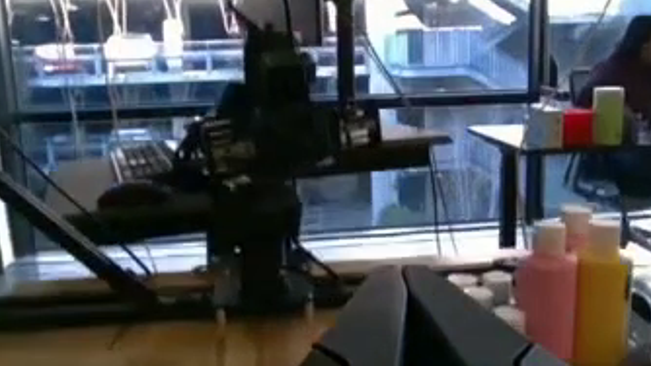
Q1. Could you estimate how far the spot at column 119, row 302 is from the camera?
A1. Estimated at 31.4 inches.

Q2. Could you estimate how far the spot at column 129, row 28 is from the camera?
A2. Estimated at 138.4 inches.

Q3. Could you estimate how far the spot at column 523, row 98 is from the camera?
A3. Estimated at 145.7 inches.

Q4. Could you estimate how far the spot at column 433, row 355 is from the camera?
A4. Estimated at 3.2 inches.

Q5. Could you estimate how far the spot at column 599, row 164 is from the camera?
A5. Estimated at 121.5 inches.

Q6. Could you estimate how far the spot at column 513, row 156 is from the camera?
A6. Estimated at 100.2 inches.

